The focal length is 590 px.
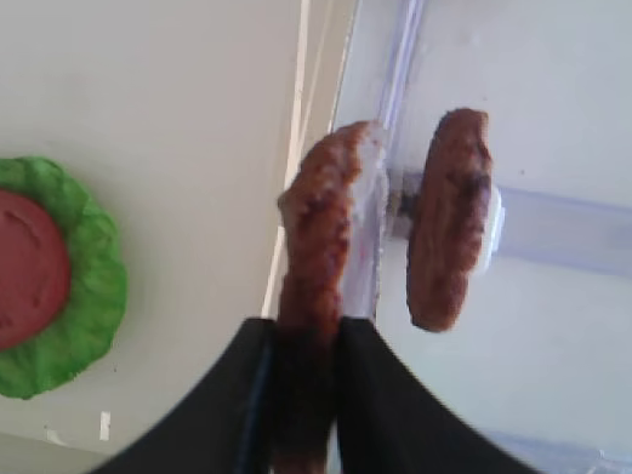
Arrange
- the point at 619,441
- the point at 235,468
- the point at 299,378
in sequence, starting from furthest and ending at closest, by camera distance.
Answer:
1. the point at 619,441
2. the point at 299,378
3. the point at 235,468

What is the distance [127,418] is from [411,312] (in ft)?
0.566

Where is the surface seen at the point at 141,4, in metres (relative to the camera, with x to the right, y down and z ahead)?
(-0.083, -0.111, 0.283)

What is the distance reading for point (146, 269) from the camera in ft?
0.987

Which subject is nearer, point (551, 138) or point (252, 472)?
point (252, 472)

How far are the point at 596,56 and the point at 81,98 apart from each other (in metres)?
0.244

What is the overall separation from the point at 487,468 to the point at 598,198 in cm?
24.9

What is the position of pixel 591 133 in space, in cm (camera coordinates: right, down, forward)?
(12.9, -4.8, 28.1)

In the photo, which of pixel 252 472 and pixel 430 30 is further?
pixel 430 30

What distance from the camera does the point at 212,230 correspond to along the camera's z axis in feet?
0.973

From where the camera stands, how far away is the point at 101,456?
0.315 metres

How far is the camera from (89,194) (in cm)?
27.8

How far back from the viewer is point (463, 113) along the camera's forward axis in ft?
0.735

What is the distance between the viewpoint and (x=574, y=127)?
28.1 centimetres

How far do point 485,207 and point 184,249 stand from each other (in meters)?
0.161

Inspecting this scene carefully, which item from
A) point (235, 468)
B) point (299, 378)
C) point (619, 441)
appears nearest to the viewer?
point (235, 468)

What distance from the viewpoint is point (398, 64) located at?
0.282m

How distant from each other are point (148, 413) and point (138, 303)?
2.33 inches

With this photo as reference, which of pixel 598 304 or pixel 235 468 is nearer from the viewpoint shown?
pixel 235 468

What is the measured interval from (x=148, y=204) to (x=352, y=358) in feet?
0.719

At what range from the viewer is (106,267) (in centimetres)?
28.0

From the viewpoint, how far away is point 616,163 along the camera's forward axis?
282 mm

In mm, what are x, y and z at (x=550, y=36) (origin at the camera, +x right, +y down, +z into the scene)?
(108, -92, 276)
